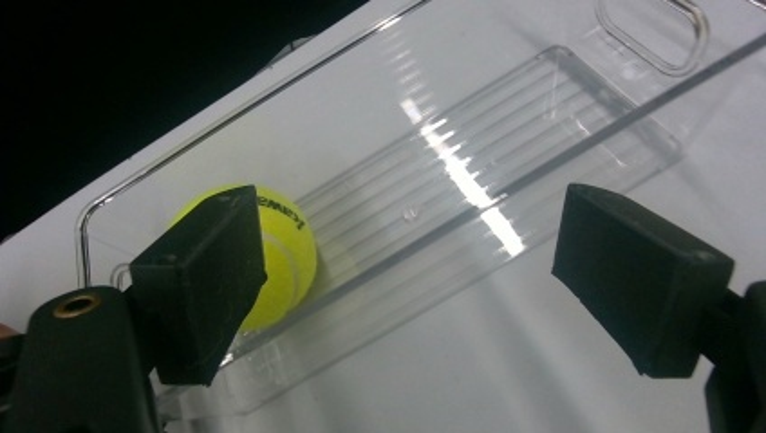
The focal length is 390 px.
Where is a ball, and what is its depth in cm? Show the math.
Position in the image: (286, 230)
Edge pixels: (275, 322), (290, 200)
Apparent span = sqrt((290 - 275)**2 + (322 - 200)**2) = 123 px
Actual span ~ 5.6 cm
Depth = focal length * actual span / apparent span = 390 * 5.6 / 123 = 17.8 cm
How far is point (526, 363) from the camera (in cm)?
16.6
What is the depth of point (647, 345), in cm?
7.3
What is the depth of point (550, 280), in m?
0.18
